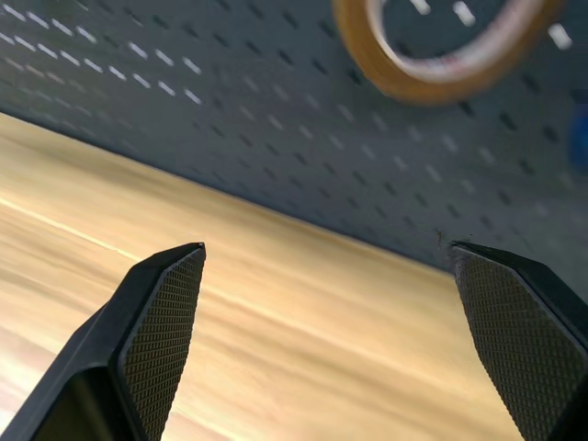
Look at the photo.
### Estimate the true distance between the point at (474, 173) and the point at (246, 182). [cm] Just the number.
18

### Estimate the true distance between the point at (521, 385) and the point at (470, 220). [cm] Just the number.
22

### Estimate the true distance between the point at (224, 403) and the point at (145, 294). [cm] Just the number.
16

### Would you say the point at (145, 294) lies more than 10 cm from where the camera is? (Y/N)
N

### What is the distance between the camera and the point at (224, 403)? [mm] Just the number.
206

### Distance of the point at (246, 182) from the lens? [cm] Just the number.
32

